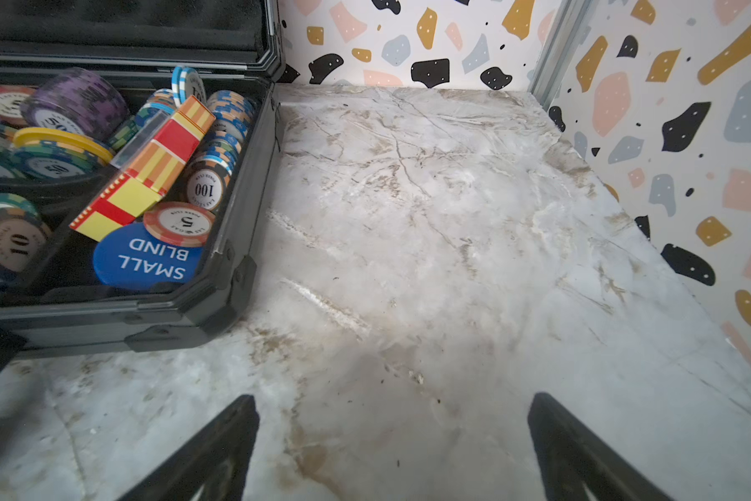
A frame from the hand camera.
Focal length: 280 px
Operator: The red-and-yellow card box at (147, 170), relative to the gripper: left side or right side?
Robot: left
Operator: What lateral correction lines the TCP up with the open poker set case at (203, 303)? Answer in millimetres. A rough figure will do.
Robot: 91 to the left
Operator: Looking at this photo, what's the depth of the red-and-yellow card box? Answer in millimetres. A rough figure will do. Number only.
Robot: 156
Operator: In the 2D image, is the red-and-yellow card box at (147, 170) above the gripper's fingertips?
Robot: yes
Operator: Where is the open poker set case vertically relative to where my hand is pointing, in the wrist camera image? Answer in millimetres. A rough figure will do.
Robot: 8 up
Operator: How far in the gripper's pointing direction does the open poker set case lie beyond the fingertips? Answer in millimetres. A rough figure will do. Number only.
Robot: 44
